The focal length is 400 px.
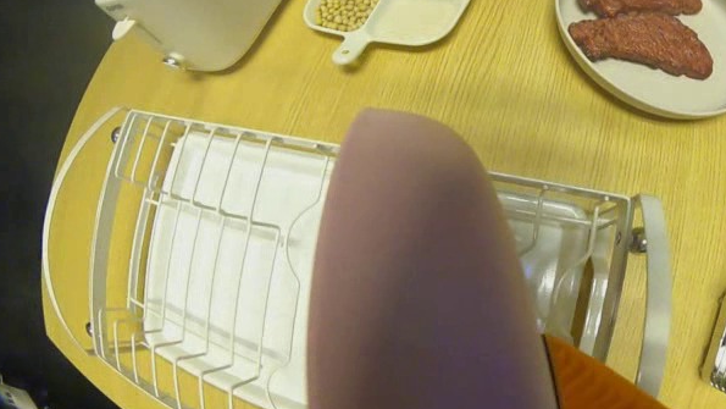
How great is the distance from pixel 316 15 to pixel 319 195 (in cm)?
20.3

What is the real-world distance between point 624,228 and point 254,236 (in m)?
0.275

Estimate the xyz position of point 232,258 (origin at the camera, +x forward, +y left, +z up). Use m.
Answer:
(0.334, 0.117, -0.052)

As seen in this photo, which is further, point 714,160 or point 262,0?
point 262,0

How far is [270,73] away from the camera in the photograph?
369mm

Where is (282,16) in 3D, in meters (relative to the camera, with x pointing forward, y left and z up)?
(0.384, 0.104, 0.222)

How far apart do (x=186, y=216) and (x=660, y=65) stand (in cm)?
44.5

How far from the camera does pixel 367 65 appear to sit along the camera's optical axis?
0.333 meters

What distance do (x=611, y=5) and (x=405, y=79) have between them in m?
0.197

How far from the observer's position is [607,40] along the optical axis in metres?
0.249

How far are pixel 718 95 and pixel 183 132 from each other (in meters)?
0.494

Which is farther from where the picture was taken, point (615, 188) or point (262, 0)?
point (262, 0)

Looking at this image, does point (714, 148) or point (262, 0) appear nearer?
point (714, 148)

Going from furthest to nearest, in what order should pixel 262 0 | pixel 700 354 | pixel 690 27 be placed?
pixel 262 0 → pixel 690 27 → pixel 700 354

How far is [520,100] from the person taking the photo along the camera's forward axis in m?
0.283

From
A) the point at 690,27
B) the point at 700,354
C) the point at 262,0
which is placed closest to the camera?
the point at 700,354

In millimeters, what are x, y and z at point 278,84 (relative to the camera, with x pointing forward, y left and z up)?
(362, 87, 125)

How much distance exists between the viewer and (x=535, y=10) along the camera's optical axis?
0.969ft

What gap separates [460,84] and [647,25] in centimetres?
17.4

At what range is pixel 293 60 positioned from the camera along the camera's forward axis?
0.363 meters

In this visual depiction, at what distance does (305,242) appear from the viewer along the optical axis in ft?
1.025

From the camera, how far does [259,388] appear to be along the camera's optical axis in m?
0.309

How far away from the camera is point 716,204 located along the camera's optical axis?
21.4cm
